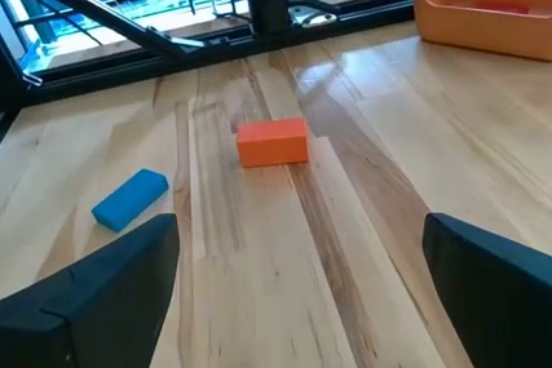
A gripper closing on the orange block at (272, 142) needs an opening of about 3.7 cm.
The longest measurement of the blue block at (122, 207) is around 6.2 cm.
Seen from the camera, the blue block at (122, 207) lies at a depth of 34.2 cm.
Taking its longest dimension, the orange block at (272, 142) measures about 5.8 cm.
